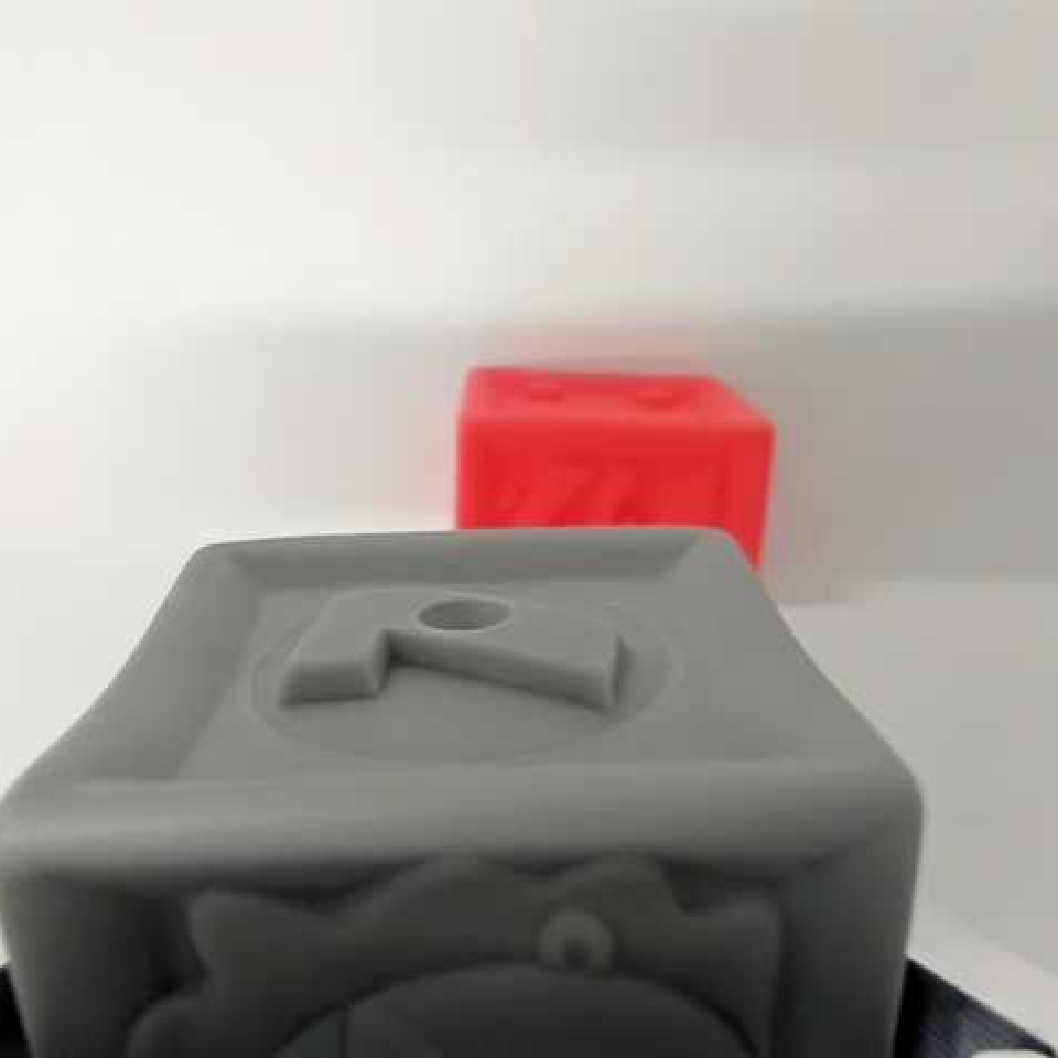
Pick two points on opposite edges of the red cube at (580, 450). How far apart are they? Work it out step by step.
True size ≈ 5.3 cm
Edges: (460, 435), (768, 475)
Apparent size = sqrt((768 - 460)^2 + (475 - 435)^2) = 311 px
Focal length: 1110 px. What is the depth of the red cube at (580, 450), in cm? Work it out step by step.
Depth = focal length * true size / apparent size = 1110 * 5.3 / 311 = 18.9 cm
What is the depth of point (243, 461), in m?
0.242
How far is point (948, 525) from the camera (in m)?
0.245
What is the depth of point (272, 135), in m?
0.224
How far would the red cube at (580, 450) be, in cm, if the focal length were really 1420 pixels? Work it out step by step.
Depth = focal length * true size / apparent size = 1420 * 5.3 / 311 = 24.2 cm
